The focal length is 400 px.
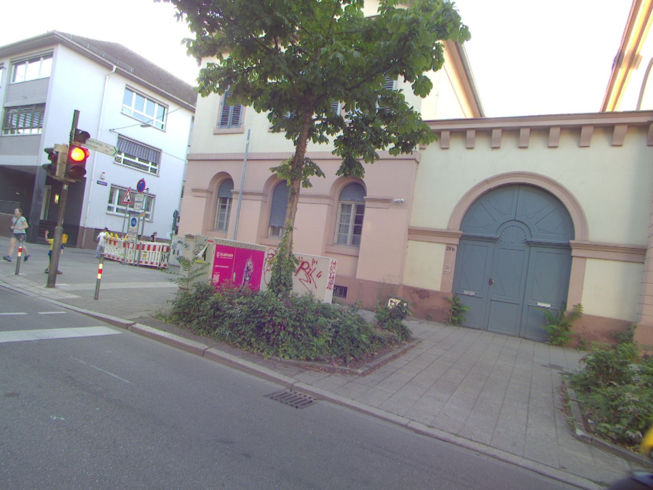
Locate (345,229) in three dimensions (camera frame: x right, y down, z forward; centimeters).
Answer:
(62, -48, 1342)

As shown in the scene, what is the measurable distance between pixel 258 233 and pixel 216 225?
2526mm

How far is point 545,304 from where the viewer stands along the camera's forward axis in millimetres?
10385

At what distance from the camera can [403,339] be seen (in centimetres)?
824

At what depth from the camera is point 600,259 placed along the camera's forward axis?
32.1ft

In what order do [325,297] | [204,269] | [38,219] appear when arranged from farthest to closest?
1. [38,219]
2. [325,297]
3. [204,269]

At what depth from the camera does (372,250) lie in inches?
476

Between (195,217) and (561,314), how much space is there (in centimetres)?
1250

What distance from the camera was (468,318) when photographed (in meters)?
11.2

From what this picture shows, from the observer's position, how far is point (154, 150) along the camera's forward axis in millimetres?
27273

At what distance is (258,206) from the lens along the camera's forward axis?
14204mm

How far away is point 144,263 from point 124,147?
38.8ft

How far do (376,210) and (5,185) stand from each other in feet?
80.9

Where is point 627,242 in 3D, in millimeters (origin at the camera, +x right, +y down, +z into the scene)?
(6983, -53, 9590)

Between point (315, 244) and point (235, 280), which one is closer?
point (235, 280)

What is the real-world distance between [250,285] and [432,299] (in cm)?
533

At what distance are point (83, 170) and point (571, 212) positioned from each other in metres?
11.7

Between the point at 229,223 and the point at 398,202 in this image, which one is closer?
the point at 398,202

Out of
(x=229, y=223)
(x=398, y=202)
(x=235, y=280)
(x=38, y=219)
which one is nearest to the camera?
(x=235, y=280)

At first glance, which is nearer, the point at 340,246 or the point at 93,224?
the point at 340,246

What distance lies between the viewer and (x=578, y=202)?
10085mm

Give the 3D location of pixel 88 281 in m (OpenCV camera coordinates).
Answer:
(-6.38, 0.95, 10.59)

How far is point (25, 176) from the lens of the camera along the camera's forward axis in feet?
82.9
